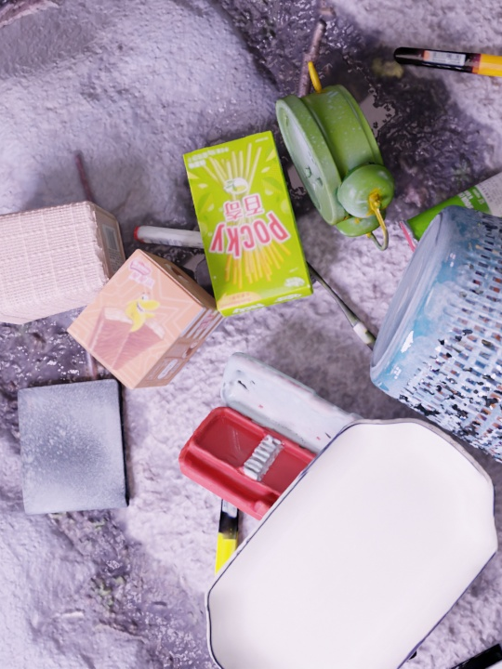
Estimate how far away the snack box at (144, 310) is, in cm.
75.5
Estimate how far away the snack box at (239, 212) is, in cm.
77.1
